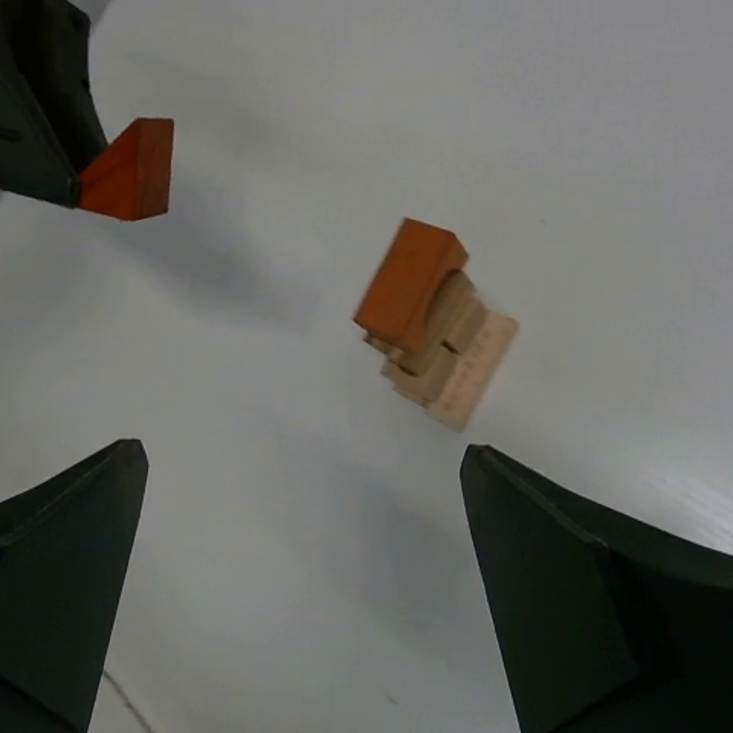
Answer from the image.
Q: After turning this image 90 degrees to the right, is the tan block at pixel (477, 365) in the bottom or top half?
A: Bottom
Q: Which half of the frame is the better place to drop a tool that must not touch the tan block at pixel (477, 365), right or left?
A: Left
